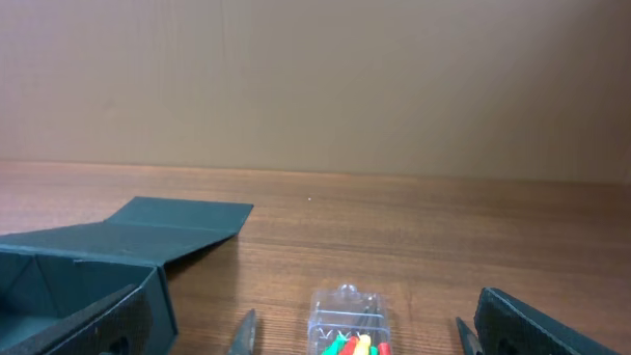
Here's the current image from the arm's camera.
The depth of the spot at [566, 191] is 22.7 in.
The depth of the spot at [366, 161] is 25.0 in.
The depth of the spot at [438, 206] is 20.9 in.
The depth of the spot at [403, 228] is 18.6 in.
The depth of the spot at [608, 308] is 13.4 in.
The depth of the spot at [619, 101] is 21.6 in.
